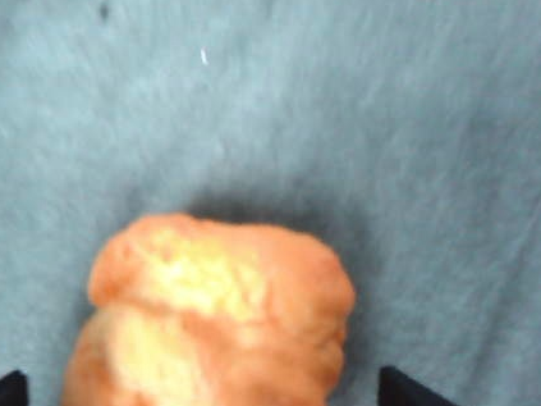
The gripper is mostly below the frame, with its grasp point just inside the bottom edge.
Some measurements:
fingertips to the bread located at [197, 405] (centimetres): 1.9
